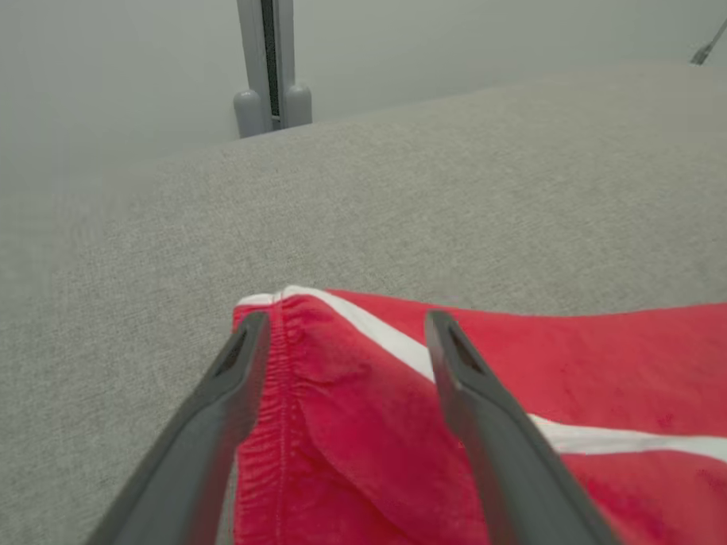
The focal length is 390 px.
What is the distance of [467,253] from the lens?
0.219 m

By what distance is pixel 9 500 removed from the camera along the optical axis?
0.130 meters

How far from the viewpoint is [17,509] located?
0.421ft

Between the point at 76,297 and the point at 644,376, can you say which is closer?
the point at 644,376

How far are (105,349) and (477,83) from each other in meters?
0.746

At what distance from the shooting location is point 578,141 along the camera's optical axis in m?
0.308

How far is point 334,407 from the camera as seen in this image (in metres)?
0.122

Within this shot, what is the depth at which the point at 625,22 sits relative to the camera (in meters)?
0.769

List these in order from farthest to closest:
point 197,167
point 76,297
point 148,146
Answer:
point 148,146
point 197,167
point 76,297

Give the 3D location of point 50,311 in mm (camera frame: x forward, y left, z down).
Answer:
(183, 152, 19)

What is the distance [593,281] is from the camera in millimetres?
212

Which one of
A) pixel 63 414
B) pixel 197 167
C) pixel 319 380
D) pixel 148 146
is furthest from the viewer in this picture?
pixel 148 146

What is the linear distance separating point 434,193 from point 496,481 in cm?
20.9

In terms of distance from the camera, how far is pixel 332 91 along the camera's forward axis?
621mm

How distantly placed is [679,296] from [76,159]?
2.179ft

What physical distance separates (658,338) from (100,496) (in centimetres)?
25.2

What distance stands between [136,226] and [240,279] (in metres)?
0.080

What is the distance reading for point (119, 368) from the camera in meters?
0.165

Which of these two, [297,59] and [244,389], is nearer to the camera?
[244,389]

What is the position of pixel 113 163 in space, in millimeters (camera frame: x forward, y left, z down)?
(547, 354, -155)

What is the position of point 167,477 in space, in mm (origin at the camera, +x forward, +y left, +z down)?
(59, 31, 33)

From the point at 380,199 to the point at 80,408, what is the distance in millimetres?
187

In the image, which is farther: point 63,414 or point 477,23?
point 477,23
